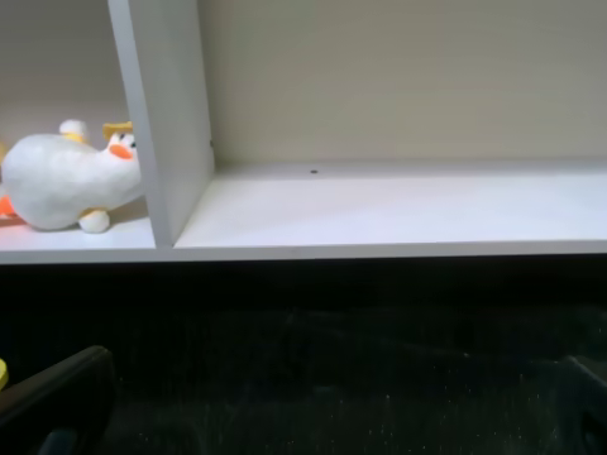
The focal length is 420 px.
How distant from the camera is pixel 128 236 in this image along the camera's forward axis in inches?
13.07

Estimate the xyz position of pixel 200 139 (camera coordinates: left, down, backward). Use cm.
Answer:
(10.0, -8.5, -40.6)

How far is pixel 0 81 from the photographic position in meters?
0.423

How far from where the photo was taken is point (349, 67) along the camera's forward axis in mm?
446

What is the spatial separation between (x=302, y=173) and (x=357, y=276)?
0.416 feet

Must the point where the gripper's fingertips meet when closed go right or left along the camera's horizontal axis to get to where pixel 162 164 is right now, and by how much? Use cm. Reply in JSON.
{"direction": "left", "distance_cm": 10.2}

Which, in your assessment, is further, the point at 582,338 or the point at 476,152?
the point at 476,152

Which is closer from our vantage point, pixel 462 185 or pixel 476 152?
pixel 462 185

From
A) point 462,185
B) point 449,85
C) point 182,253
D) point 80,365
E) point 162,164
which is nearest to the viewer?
point 80,365

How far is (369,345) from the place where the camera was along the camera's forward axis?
13.33 inches

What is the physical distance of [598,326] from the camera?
34.9cm

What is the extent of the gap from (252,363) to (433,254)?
0.165m

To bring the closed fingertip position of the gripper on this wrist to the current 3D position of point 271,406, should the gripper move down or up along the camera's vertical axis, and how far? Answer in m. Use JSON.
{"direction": "down", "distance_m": 0.094}

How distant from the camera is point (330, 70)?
0.447 meters

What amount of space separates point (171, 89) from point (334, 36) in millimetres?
198

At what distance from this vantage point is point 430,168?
1.538ft

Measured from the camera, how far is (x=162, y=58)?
0.981ft

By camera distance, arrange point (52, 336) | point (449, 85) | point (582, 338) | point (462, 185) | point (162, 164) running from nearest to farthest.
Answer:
1. point (162, 164)
2. point (582, 338)
3. point (52, 336)
4. point (462, 185)
5. point (449, 85)

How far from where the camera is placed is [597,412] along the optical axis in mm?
67

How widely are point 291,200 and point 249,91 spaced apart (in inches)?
5.71

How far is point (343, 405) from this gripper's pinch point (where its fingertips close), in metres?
0.212

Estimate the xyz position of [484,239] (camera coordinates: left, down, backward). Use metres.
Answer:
(-0.141, 0.009, -0.319)

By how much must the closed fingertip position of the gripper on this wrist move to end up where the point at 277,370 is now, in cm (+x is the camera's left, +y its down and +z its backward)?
(2.2, 7.9, -22.0)

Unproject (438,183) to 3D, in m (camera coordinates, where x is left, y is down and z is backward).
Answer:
(-0.139, -0.045, -0.425)

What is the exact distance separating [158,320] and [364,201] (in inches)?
8.57

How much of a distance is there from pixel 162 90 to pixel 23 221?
178 mm

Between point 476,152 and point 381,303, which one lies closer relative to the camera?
point 381,303
